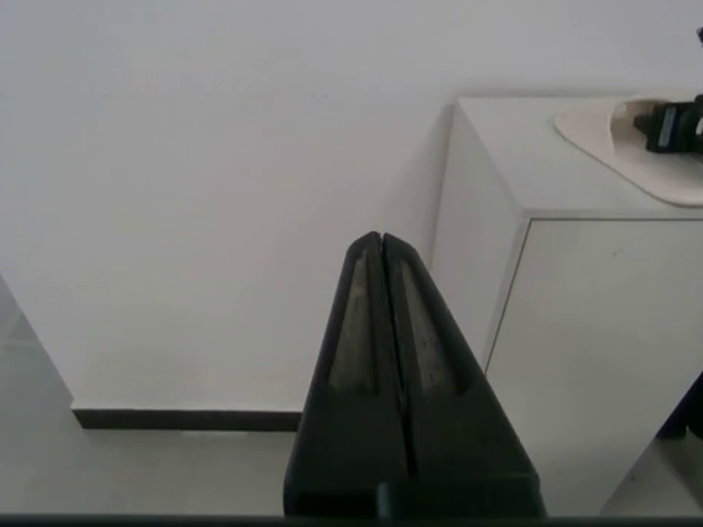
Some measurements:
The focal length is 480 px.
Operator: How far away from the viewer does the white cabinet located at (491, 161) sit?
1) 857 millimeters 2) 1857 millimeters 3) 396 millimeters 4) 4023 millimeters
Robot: 3) 396 millimeters
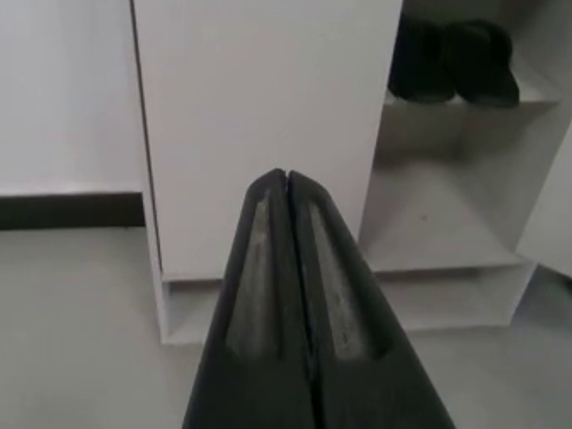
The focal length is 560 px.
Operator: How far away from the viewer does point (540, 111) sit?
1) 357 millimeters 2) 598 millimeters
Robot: 2) 598 millimeters
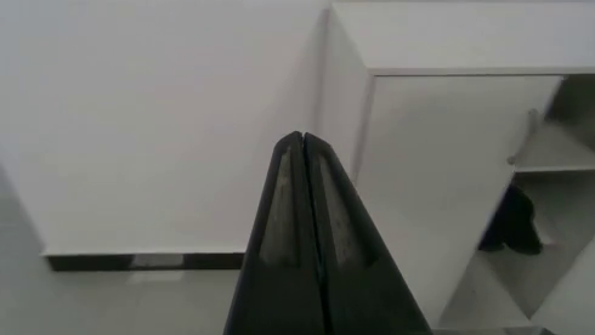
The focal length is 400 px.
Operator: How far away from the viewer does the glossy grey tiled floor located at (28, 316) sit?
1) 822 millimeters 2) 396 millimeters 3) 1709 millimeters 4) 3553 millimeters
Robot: 1) 822 millimeters
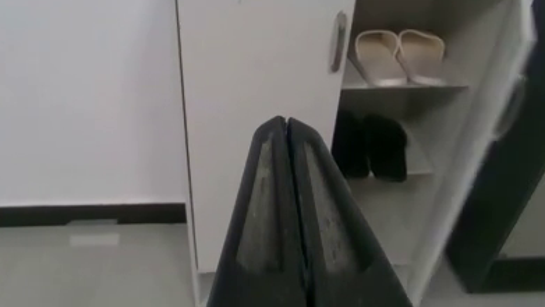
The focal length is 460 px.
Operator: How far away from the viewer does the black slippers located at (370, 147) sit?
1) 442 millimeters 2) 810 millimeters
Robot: 2) 810 millimeters
